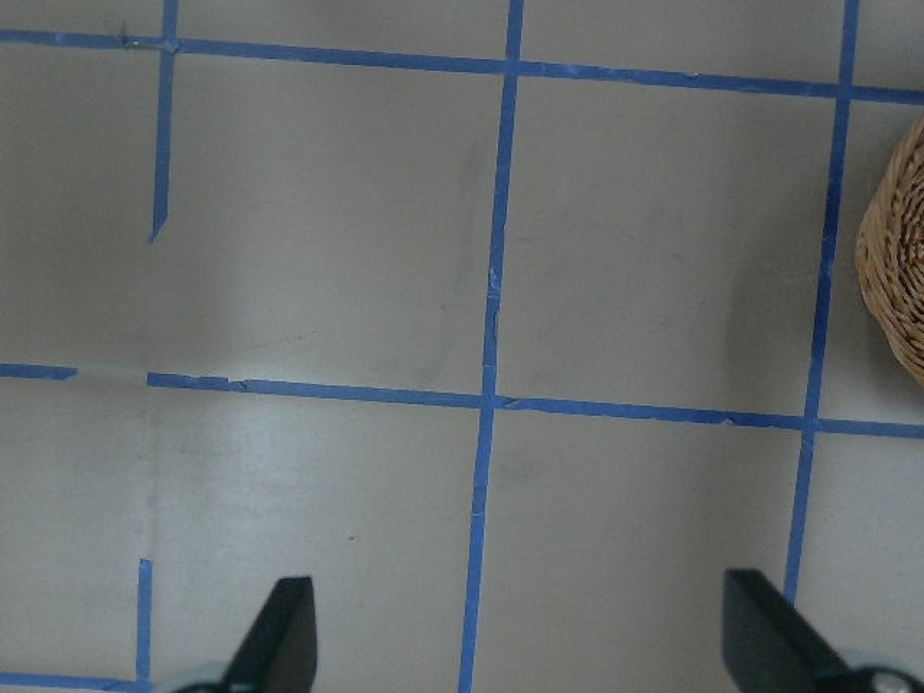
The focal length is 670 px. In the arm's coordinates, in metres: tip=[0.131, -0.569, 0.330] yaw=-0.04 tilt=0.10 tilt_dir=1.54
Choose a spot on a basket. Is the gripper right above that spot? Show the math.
Basket: pixel (890, 241)
Spot straight below the gripper: (484, 418)
Error right in the picture ≈ 0.248 m
Error up in the picture ≈ 0.113 m
Picture right, in the arm's axes = (cos(yaw), sin(yaw)) = (cos(-0.04), sin(-0.04)) = (0.999, -0.040)
Picture up, in the arm's axes = (-sin(yaw), cos(yaw)) = (0.040, 0.999)
Move = error right * picture right + error up * picture up = 0.248 * (0.999, -0.040) + 0.113 * (0.040, 0.999) = (0.252, 0.103) m
Target = tip + move = (0.131, -0.569) + (0.252, 0.103) = (0.383, -0.466) m
Length of the move = sqrt(0.252^2 + 0.103^2) = 0.272 m
Lined up (within 0.02 m)? 0.272 >= 0.02, so no
